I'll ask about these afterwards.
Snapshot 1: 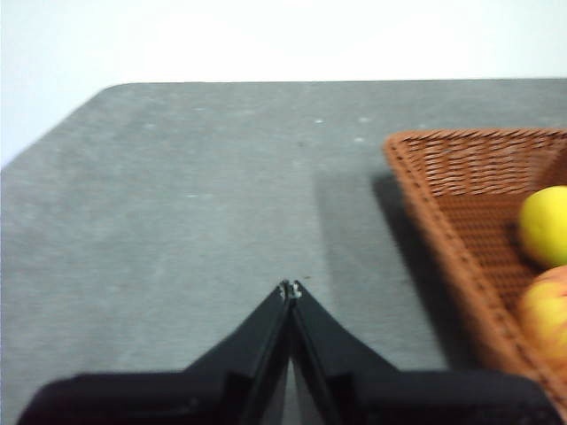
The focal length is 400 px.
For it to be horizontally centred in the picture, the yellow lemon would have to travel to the left.
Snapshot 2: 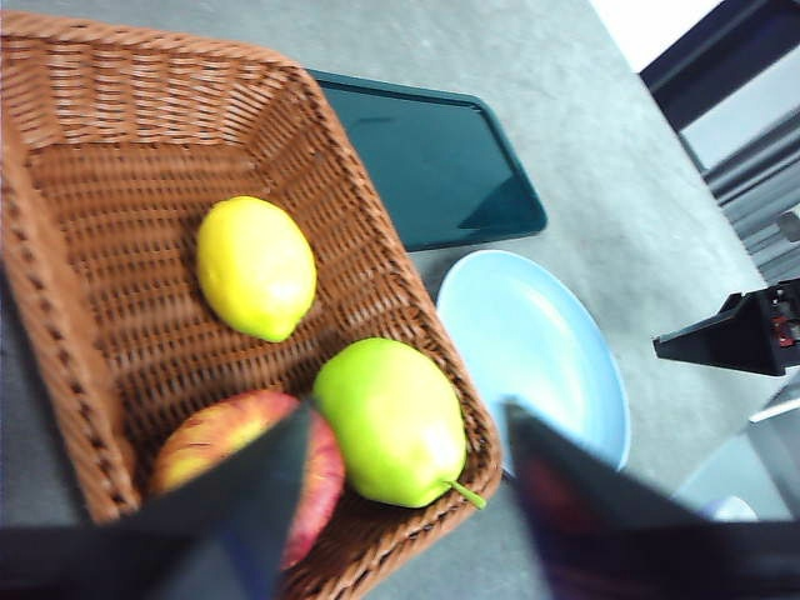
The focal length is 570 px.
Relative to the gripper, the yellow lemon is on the left.
